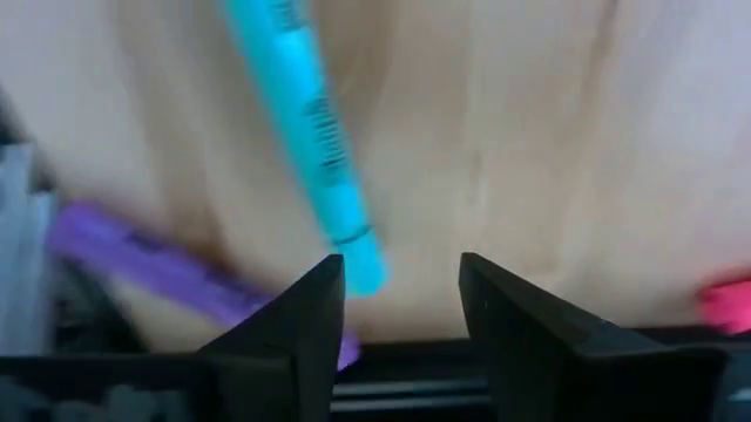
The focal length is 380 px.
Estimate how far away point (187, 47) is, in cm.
10.3
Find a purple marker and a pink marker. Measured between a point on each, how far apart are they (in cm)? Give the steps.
Purple marker: pixel (176, 276), depth ≈ 13.7 cm
Pink marker: pixel (726, 305), depth ≈ 15.1 cm
Difference across the image ≈ 21.2 cm
Depth difference = 15.1 - 13.7 = 1.4 cm
Distance = sqrt(difference across the image^2 + depth difference^2) = sqrt(21.2^2 + 1.4^2) = 21.2 cm
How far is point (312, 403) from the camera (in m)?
0.07
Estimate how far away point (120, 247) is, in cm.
13.0
